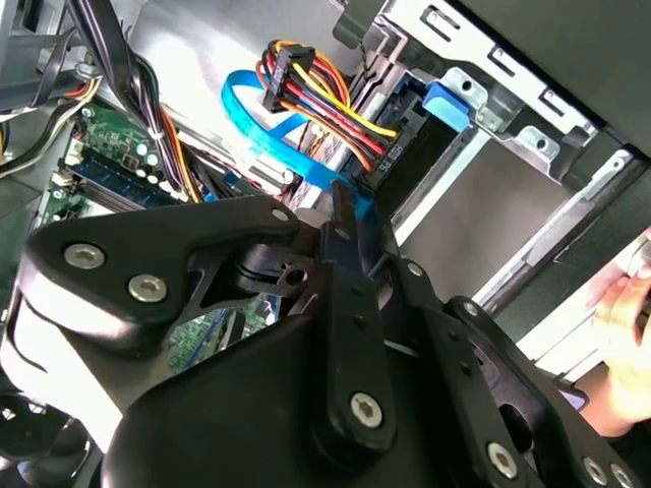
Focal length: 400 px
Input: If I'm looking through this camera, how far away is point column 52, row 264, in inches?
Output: 2.6 inches
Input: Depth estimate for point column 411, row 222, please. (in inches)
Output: 6.5 inches
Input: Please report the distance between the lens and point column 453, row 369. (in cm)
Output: 8.4 centimetres
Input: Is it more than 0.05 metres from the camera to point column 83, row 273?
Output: yes
